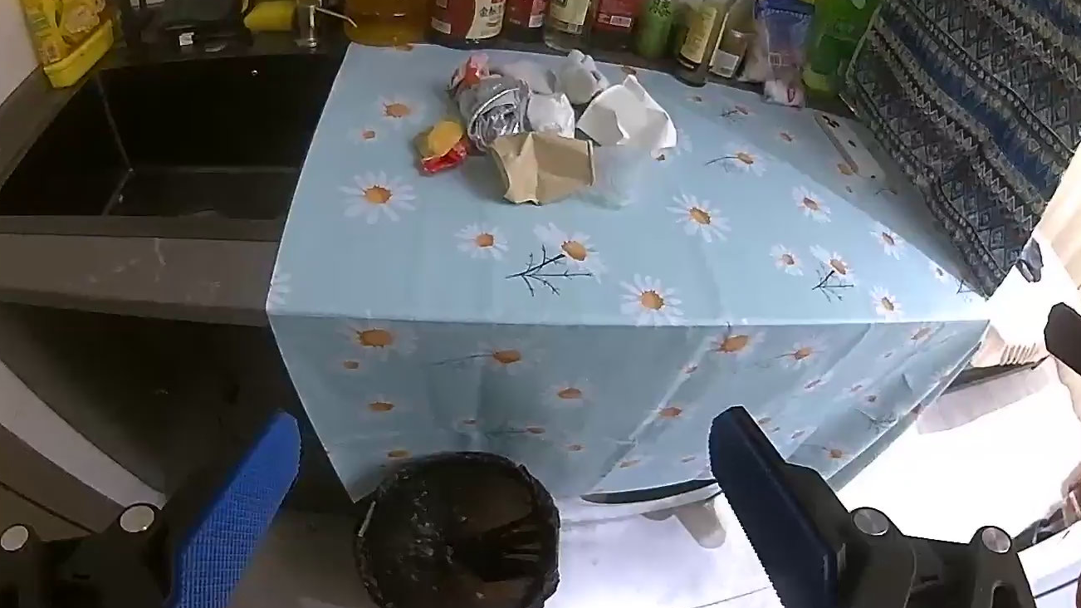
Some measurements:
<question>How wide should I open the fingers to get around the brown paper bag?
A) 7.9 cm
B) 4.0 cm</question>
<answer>A) 7.9 cm</answer>
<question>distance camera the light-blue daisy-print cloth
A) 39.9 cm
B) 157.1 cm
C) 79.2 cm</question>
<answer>A) 39.9 cm</answer>
